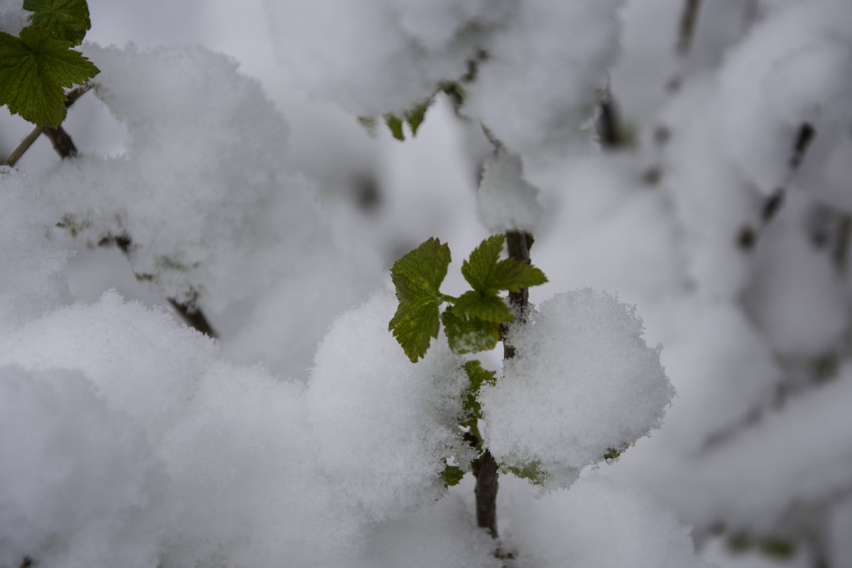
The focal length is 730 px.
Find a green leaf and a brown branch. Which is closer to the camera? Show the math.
Green leaf: pixel (418, 296), depth ~ 21.9 cm
Brown branch: pixel (488, 461), depth ~ 24.7 cm
Compare the depths: 21.9 < 24.7
Closer: green leaf
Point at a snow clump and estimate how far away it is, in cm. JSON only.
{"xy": [574, 388], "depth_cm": 21.8}
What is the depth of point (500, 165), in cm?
26.3
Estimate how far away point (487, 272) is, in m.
0.213
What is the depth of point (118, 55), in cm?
28.3
